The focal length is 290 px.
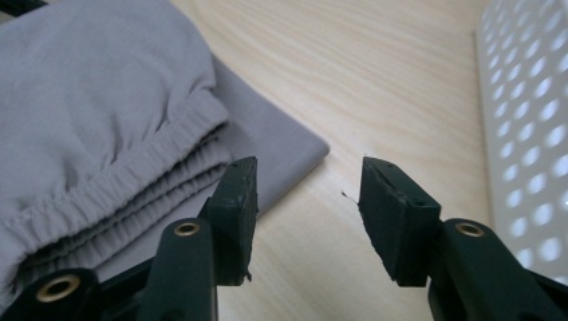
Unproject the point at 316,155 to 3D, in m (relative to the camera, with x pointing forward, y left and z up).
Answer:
(0.171, -0.019, 0.003)

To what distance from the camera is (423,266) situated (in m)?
0.073

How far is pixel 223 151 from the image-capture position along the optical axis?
0.543 ft

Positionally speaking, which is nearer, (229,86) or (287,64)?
(229,86)

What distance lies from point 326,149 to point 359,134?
3.4cm

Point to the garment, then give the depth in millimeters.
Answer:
[101,100], 185 millimeters

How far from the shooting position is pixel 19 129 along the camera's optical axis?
0.182 meters

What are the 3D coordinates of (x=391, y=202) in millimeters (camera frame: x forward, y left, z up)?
(77, -29, -11)

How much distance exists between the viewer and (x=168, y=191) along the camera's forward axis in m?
0.157

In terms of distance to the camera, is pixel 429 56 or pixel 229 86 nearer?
pixel 229 86

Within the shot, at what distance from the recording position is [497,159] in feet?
0.551

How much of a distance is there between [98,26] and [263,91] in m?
0.132

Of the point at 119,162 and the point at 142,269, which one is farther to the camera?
the point at 119,162

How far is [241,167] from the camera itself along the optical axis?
0.310 ft

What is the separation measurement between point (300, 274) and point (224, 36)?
20.4 centimetres

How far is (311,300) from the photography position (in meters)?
0.139

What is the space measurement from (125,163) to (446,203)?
17.8 cm

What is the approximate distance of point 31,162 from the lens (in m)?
0.163
